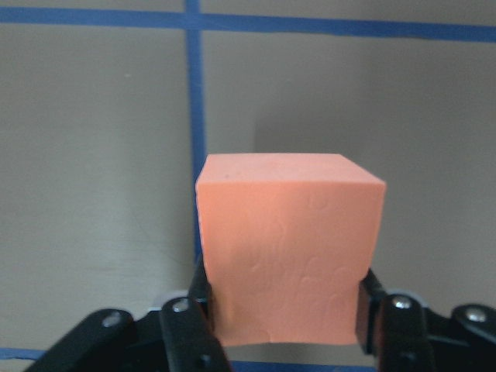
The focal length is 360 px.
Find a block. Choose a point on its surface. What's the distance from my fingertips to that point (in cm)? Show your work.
Where the fingertips would meet: pixel (280, 272), depth ≈ 15.9 cm
Block: pixel (290, 221), depth ≈ 11.9 cm
Ahead = object depth - fingertip depth = 11.9 - 15.9 = -4.0 cm
Right of the fingertips ≈ 0.0 cm
Down from the fingertips ≈ -2.7 cm
Straight-line distance = sqrt(ahead^2 + right^2 + down^2) = sqrt((-4.0)^2 + 0.0^2 + (-2.7)^2) = 4.8 cm
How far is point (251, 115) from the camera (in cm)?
22.2
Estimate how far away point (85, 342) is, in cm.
9.3
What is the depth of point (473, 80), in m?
0.216
